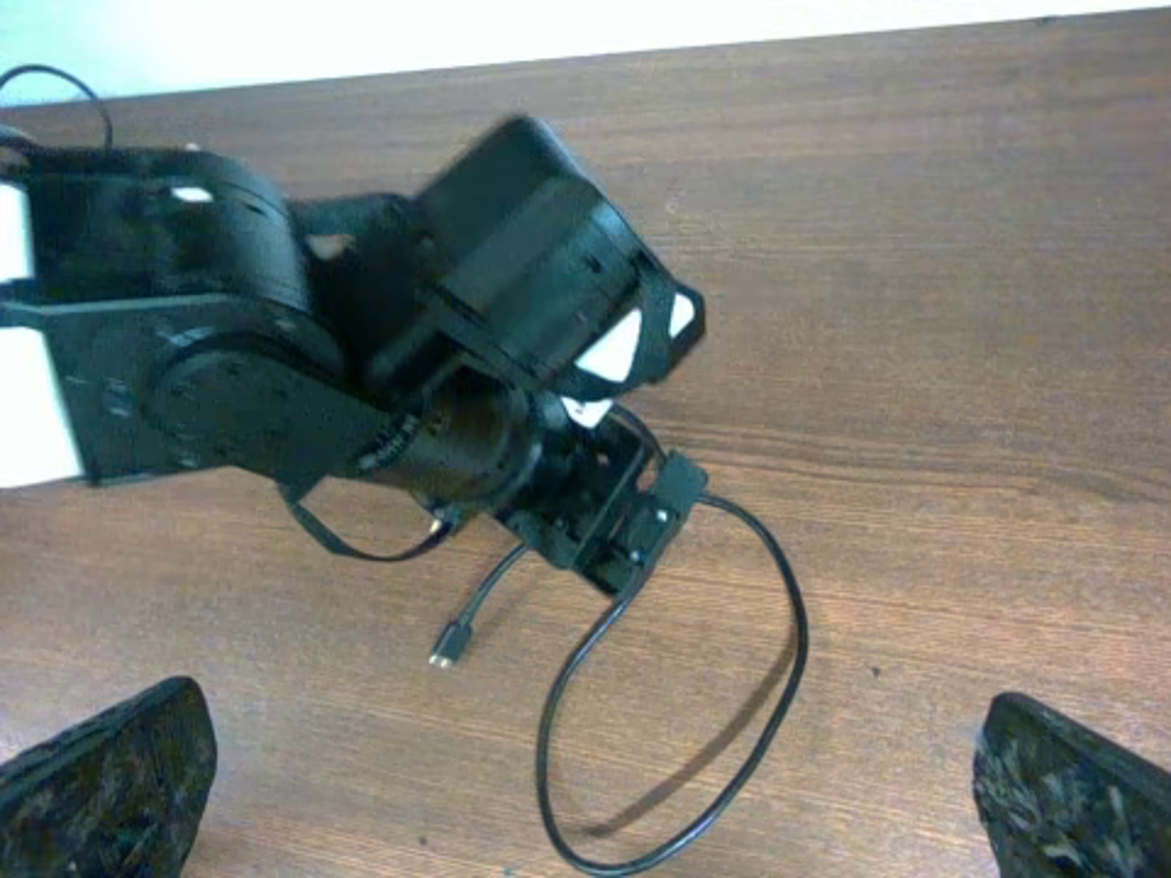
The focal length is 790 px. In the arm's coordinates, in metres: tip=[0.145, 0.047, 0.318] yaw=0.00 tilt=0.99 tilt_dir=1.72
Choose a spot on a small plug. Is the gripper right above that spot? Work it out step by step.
Small plug: pixel (457, 632)
Spot straight below the gripper: (751, 866)
Offset right in the image ≈ -0.156 m
Offset up in the image ≈ 0.119 m
Image right, in the arm's axes = (cos(yaw), sin(yaw)) = (cos(0.00), sin(0.00)) = (1.000, 0.000)
Image up, in the arm's axes = (-sin(yaw), cos(yaw)) = (0.000, 1.000)
Move = offset right × image right + offset up × image up = -0.156 × (1.000, 0.000) + 0.119 × (0.000, 1.000) = (-0.156, 0.119) m
Goal = tip + move = (0.145, 0.047) + (-0.156, 0.119) = (-0.011, 0.166) m
Length of the move = √((-0.156)² + 0.119²) = 0.196 m
Lined up (within 0.02 m)? 0.196 ≥ 0.02, so no
